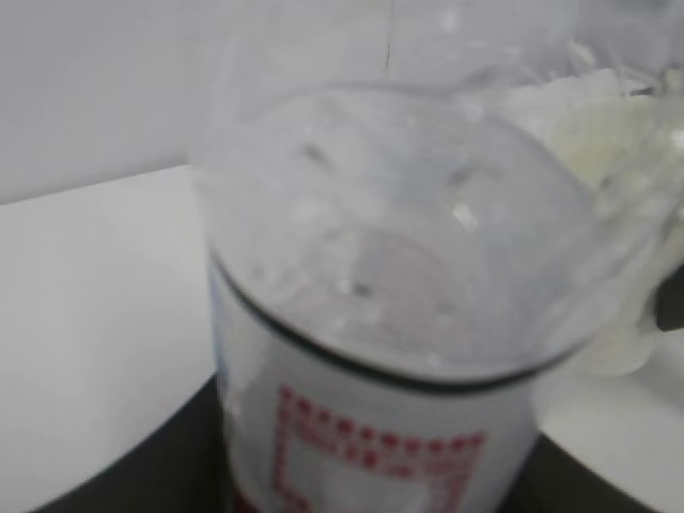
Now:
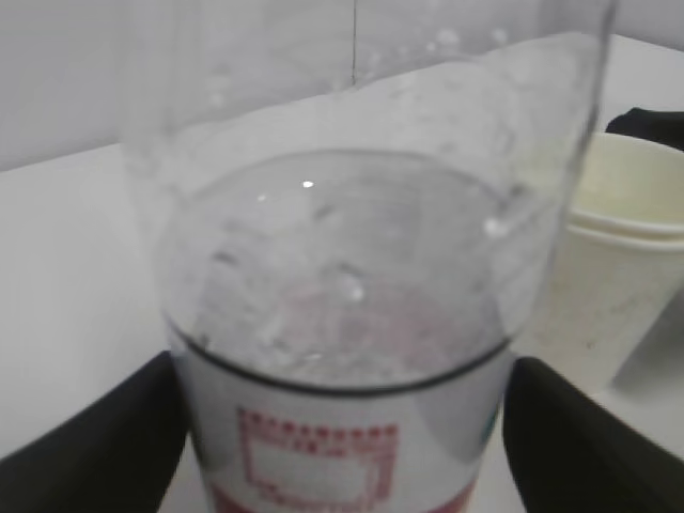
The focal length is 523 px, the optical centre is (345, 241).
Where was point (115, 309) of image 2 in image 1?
[154, 358]
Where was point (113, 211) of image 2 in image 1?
[153, 254]
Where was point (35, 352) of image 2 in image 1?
[79, 401]
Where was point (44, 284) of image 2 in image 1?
[87, 330]
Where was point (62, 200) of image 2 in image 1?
[105, 242]
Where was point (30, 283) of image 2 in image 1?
[74, 329]
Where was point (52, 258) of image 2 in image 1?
[96, 302]
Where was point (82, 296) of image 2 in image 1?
[123, 343]
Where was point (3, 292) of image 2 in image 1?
[49, 337]
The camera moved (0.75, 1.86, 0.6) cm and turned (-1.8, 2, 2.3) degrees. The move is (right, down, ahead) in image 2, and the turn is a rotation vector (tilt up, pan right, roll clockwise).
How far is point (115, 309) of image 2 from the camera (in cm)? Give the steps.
Same point in image 1: (154, 358)
Lens distortion: small
Without the rotation = (154, 358) rotated by (1.8, -2, -2.3) degrees = (139, 350)
Disparity in y = 350 - 309 = 41 px
Pixels from centre = 350 - 241 = 109 px
Depth = (focal length * move down - pixels from centre * move ahead) / disparity = (523 * 1.86 - 109 * 0.6) / 41 = (972.78 - 65.4) / 41 = 907.38 / 41 = 22.1 cm
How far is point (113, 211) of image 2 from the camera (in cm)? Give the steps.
Same point in image 1: (153, 254)
Lens distortion: small
Without the rotation = (153, 254) rotated by (1.8, -2, -2.3) degrees = (132, 246)
Disparity in y = 246 - 211 = 35 px
Pixels from centre = 246 - 241 = 5 px
Depth = (focal length * move down - pixels from centre * move ahead) / disparity = (523 * 1.86 - 5 * 0.6) / 35 = (972.78 - 3) / 35 = 969.78 / 35 = 27.7 cm
